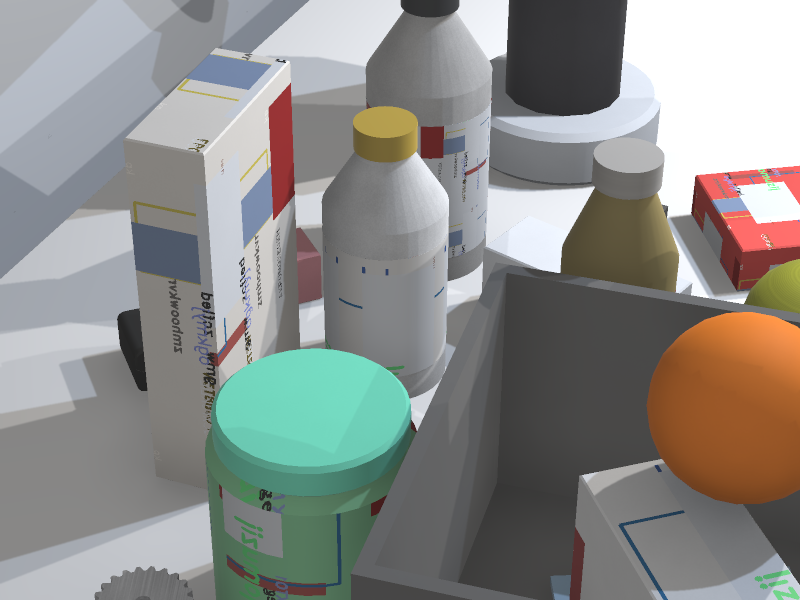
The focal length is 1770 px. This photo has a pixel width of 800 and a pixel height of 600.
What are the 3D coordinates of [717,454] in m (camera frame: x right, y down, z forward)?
(0.118, 0.057, 0.657)

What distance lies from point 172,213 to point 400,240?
0.128 metres

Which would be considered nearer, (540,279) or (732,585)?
(732,585)

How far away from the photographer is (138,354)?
34.13 inches

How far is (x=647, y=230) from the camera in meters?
0.755

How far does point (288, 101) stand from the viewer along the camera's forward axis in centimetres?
78.9

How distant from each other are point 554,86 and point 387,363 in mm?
250

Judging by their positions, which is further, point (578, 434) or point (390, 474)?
point (578, 434)

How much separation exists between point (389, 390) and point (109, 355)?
0.802 feet

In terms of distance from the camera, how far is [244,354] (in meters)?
0.801

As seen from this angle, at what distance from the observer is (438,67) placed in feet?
2.937

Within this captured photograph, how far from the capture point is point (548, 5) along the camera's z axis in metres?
1.005

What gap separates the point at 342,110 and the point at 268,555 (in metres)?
0.480

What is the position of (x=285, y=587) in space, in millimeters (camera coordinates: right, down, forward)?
(-45, 113, 699)

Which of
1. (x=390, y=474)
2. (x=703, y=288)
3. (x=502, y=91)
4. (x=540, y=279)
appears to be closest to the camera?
(x=390, y=474)

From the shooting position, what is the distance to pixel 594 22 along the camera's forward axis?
1010 millimetres

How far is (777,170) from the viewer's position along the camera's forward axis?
100.7cm

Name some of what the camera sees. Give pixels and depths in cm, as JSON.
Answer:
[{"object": "box", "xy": [212, 243], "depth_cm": 74.0}]
